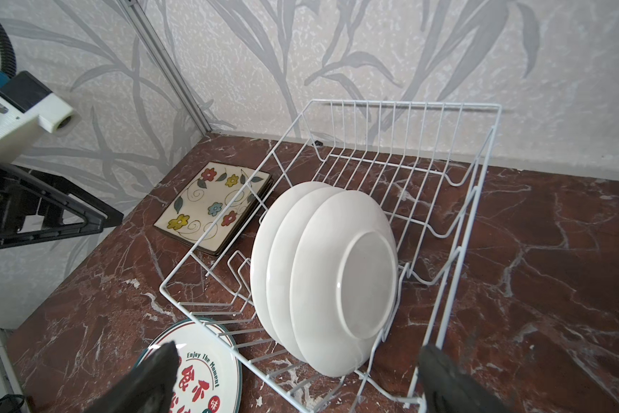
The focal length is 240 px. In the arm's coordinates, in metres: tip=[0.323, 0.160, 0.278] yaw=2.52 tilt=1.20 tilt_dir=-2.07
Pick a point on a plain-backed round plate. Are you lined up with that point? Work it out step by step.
Plain-backed round plate: pixel (344, 273)
Spot straight below the gripper: (357, 412)
Error right in the image ≈ 0.018 m (measured in the arm's xy plane; from this camera angle, the point appears left of the landing spot)
Error up in the image ≈ 0.094 m
Image right, in the arm's axes = (cos(yaw), sin(yaw)) = (cos(2.52), sin(2.52)) = (-0.813, 0.582)
Image up, in the arm's axes = (-sin(yaw), cos(yaw)) = (-0.582, -0.813)
Move = error right * image right + error up * image up = 0.018 * (-0.813, 0.582) + 0.094 * (-0.582, -0.813) = (-0.069, -0.066) m
New position = tip + move = (0.323, 0.160) + (-0.069, -0.066) = (0.254, 0.094) m
Length of the move = sqrt((-0.069)^2 + (-0.066)^2) = 0.095 m
Lined up (within 0.02 m)? 0.095 >= 0.02, so no
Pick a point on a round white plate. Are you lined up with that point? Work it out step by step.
Round white plate: pixel (206, 400)
Spot straight below the gripper: (357, 412)
Error right in the image ≈ -0.206 m
Error up in the image ≈ 0.018 m
Image right, in the arm's axes = (cos(yaw), sin(yaw)) = (cos(2.52), sin(2.52)) = (-0.813, 0.582)
Image up, in the arm's axes = (-sin(yaw), cos(yaw)) = (-0.582, -0.813)
Move = error right * image right + error up * image up = -0.206 * (-0.813, 0.582) + 0.018 * (-0.582, -0.813) = (0.157, -0.135) m
New position = tip + move = (0.323, 0.160) + (0.157, -0.135) = (0.480, 0.025) m
Length of the move = sqrt(0.157^2 + (-0.135)^2) = 0.207 m
Lined up (within 0.02 m)? 0.207 >= 0.02, so no
